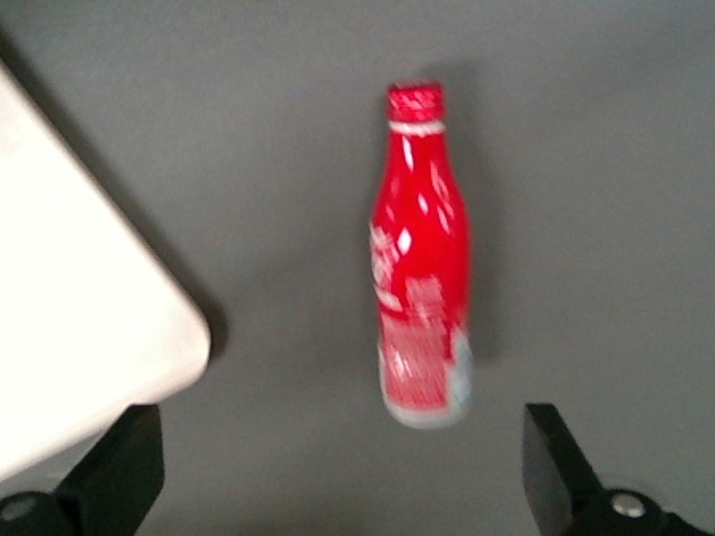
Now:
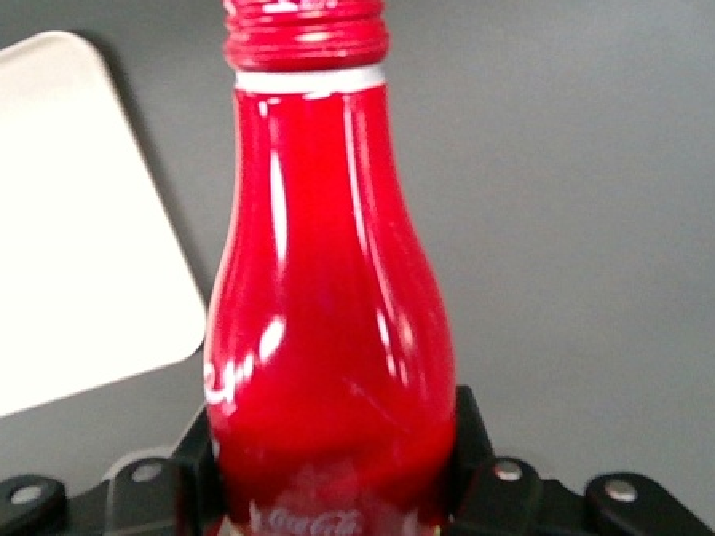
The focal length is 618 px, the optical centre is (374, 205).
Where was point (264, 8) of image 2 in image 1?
moved
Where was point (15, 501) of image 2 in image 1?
on the gripper
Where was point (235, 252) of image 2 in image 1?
moved
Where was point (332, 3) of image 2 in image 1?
moved
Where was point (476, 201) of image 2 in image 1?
[531, 111]
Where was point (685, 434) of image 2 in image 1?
out of view
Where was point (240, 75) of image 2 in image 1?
moved
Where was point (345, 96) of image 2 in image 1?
moved
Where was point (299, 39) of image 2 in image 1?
moved
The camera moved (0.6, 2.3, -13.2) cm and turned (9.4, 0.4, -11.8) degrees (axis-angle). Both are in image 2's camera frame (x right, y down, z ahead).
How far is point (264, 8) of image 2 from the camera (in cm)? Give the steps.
In image 1: it moved, so can't triangulate
Depth ~ 10.1 cm
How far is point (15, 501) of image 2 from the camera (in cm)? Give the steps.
In image 1: it moves with the camera, so can't triangulate
Depth ~ 9.8 cm
